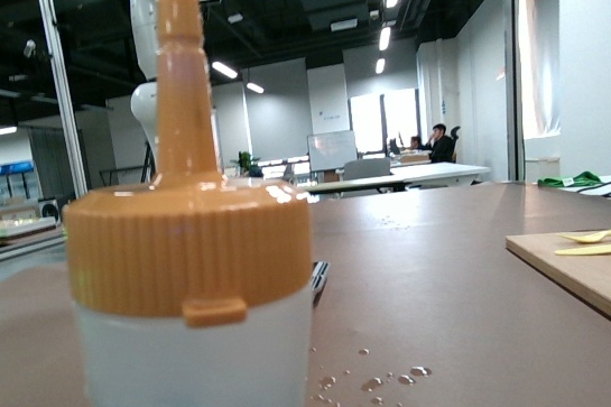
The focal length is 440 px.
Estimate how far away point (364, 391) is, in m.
0.30
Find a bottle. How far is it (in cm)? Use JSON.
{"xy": [191, 261], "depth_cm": 6.9}
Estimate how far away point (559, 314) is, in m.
0.39
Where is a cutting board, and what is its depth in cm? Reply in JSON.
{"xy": [584, 276], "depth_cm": 43.4}
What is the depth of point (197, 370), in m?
0.07
